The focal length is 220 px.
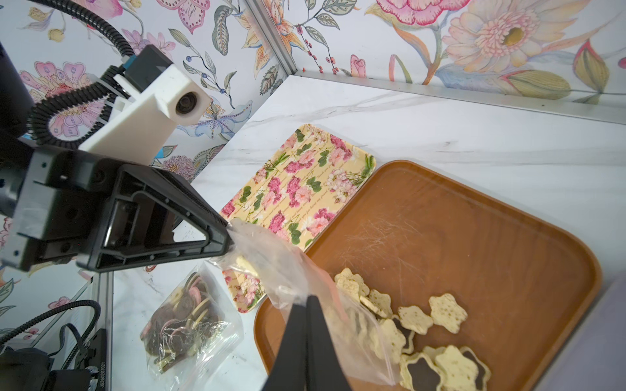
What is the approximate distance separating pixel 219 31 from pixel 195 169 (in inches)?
14.12

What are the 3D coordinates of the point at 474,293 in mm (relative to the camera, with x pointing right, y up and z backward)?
(164, -96, -212)

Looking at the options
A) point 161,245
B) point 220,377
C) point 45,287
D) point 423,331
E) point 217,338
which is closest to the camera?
point 161,245

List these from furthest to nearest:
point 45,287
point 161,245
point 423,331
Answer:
1. point 45,287
2. point 423,331
3. point 161,245

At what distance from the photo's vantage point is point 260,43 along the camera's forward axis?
637 millimetres

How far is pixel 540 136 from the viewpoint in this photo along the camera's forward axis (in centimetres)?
25.8

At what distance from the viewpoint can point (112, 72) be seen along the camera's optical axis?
0.465ft

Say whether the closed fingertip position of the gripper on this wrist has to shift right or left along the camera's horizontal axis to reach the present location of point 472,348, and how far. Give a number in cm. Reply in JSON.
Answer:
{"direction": "right", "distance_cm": 14.7}

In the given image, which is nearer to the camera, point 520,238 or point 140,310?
point 520,238

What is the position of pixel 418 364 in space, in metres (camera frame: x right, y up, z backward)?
(0.098, -0.144, -0.191)

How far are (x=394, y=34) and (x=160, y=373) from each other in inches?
24.46

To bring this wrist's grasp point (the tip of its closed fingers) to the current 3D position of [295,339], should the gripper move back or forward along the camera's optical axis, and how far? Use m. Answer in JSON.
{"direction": "back", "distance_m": 0.025}

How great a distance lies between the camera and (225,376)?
0.952ft

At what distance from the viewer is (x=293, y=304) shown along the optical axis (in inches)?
3.72

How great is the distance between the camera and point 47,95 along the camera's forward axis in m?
0.439

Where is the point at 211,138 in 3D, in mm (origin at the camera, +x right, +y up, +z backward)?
(-283, 136, -659)

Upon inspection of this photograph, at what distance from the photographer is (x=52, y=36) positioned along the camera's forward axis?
41.4 cm

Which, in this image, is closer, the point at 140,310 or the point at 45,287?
the point at 140,310

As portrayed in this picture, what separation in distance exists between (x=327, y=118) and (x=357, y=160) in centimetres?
14.5

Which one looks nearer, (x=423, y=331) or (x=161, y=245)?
(x=161, y=245)

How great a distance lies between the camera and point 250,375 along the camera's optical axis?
0.275 metres

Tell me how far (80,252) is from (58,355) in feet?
1.916

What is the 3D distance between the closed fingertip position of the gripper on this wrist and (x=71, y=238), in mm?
142

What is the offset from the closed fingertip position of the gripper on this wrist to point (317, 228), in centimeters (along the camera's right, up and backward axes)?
(1.8, -0.8, -24.2)

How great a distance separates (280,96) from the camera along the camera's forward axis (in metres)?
0.618

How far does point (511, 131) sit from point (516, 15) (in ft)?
0.410

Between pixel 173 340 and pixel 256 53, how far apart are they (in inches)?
25.97
